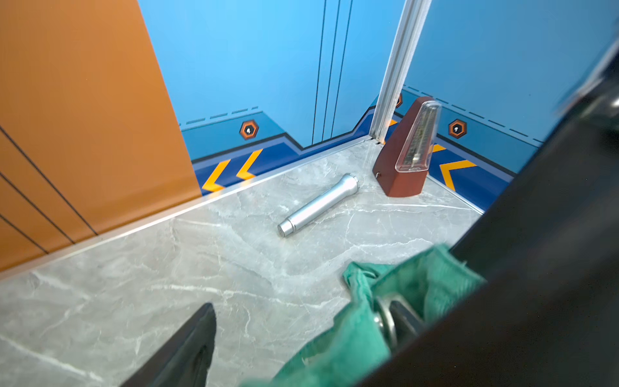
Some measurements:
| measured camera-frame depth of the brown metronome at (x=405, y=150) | 48 centimetres |
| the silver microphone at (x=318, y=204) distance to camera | 46 centimetres |
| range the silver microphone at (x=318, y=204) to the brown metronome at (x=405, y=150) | 22 centimetres |
